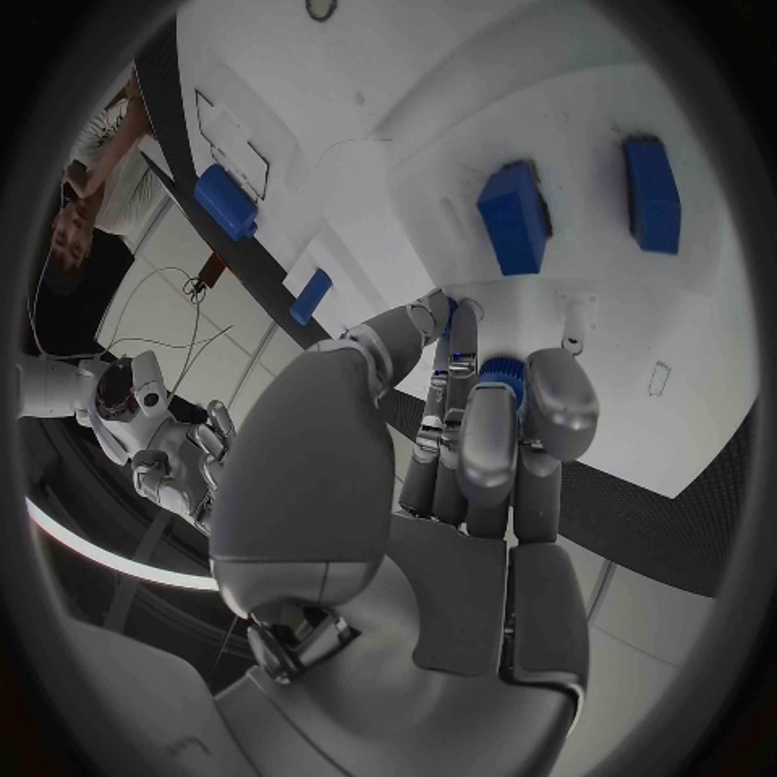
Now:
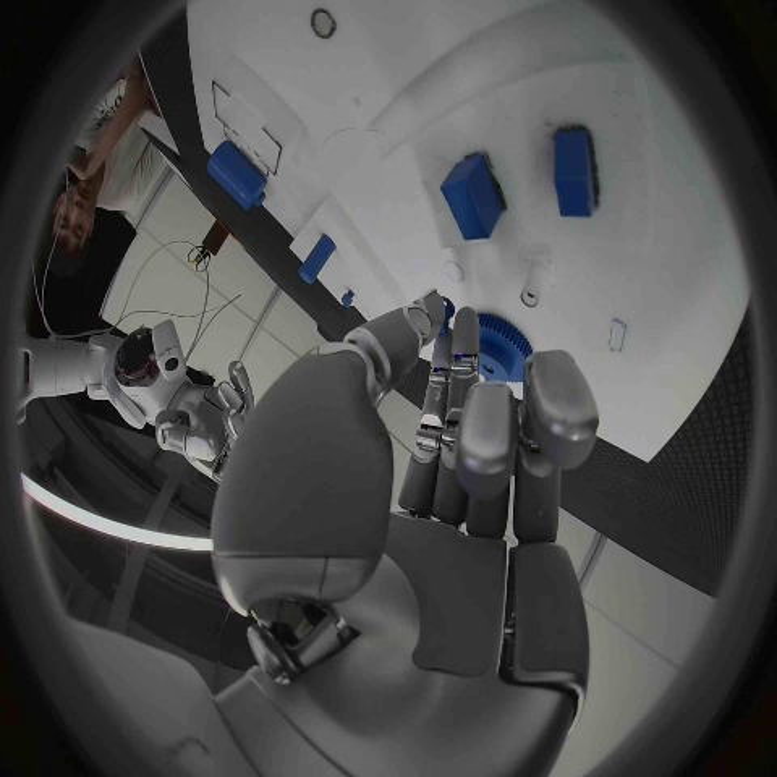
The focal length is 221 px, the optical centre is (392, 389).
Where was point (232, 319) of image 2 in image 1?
[225, 351]
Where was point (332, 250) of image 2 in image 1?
[328, 286]
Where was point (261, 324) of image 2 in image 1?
[257, 359]
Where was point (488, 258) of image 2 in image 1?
[517, 294]
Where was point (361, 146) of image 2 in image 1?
[363, 160]
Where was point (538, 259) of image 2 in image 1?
[579, 297]
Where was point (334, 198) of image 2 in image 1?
[330, 226]
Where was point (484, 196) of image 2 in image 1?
[534, 218]
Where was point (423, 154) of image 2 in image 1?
[445, 164]
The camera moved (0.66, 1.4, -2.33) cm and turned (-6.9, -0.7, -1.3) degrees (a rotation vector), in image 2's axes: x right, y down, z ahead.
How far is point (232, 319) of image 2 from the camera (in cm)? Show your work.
In image 1: (225, 351)
Lens distortion: too large to triangulate
Depth: about 153.2 cm
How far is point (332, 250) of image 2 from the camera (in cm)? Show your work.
In image 1: (328, 286)
Lens distortion: too large to triangulate
Depth: about 18.0 cm
